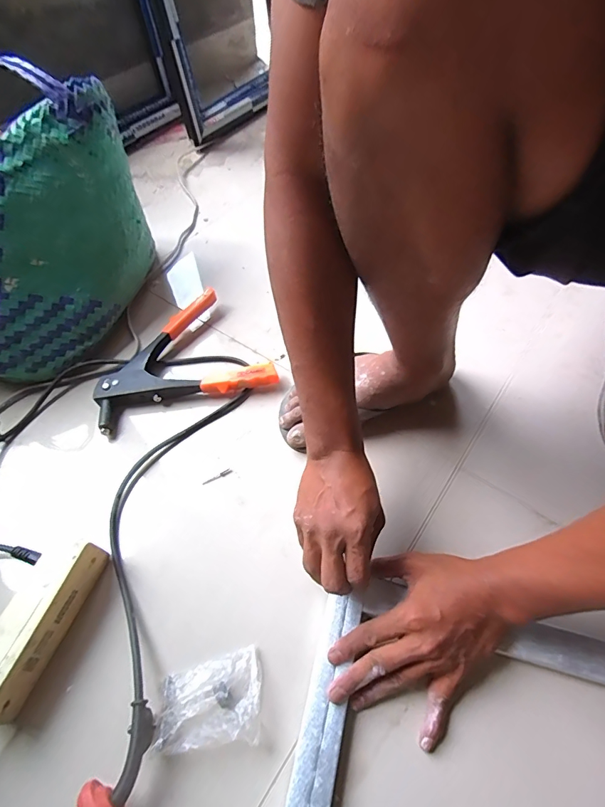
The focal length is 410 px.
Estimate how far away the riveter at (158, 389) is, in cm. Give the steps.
Endpoints: (93, 398), (216, 299)
Actual size ~ 22.7 cm
Apparent size = sqrt((216 - 93)**2 + (398 - 299)**2) = 158 px
Depth = focal length * actual size / apparent size = 410 * 22.7 / 158 = 58.9 cm
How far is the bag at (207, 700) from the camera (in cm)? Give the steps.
Endpoints: (251, 644), (251, 745)
Actual size ~ 9.1 cm
Apparent size = 745 - 644 = 101 px
Depth = focal length * actual size / apparent size = 410 * 9.1 / 101 = 36.9 cm
